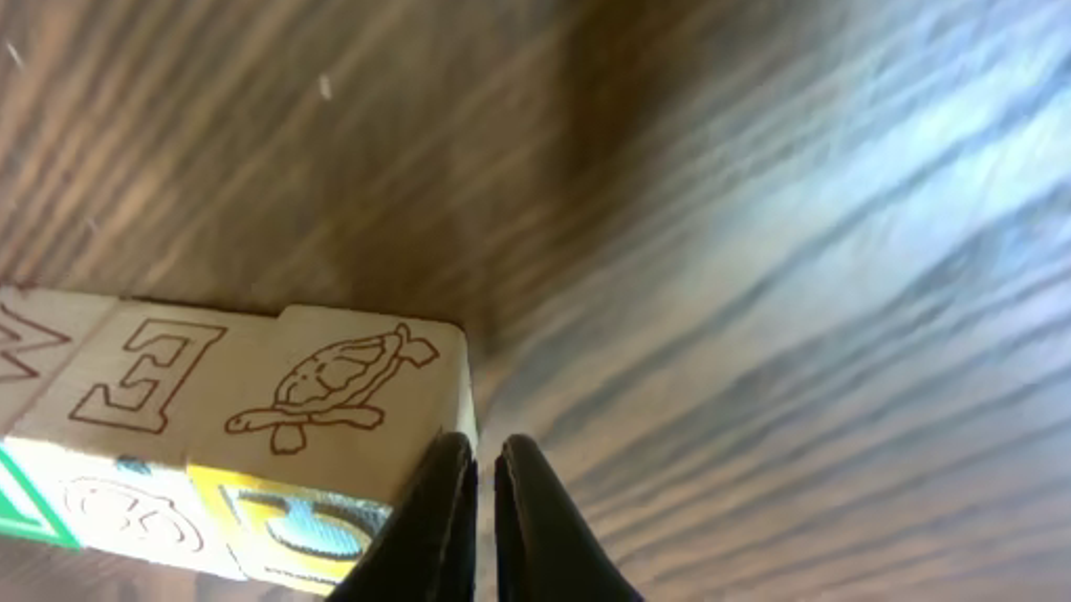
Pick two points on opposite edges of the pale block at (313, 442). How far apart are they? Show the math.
True span ~ 4.1 cm
Edges: (225, 532), (431, 323)
Apparent span = sqrt((431 - 225)**2 + (532 - 323)**2) = 293 px
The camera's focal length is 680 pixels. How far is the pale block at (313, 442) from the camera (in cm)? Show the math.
Distance from the camera = focal length * true span / apparent span = 680 * 4.1 / 293 = 9.5 cm
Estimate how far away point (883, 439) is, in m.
0.097
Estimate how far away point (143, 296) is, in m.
0.118
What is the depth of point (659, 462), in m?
0.111
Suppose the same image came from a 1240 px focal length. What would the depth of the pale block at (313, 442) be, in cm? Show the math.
Distance from the camera = focal length * true span / apparent span = 1240 * 4.1 / 293 = 17.4 cm
